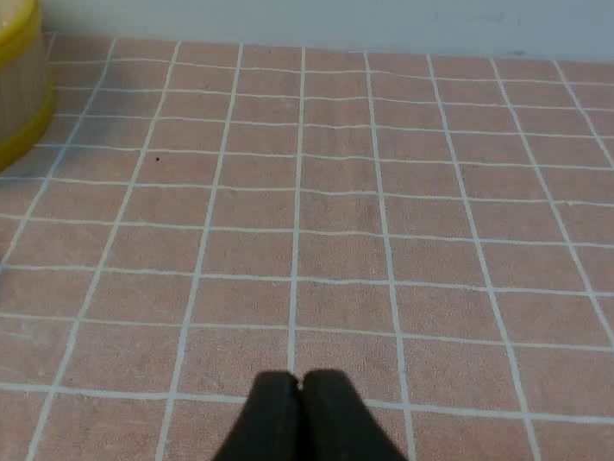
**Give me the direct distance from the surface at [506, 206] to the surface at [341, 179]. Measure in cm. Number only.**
8.6

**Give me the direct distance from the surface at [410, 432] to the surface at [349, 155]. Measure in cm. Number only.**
19.0

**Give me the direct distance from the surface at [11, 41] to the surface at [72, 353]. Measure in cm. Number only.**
17.3

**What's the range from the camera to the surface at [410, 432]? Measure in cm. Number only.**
29.1

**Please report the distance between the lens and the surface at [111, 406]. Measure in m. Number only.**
0.289

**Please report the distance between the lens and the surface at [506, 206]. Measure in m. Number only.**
0.413

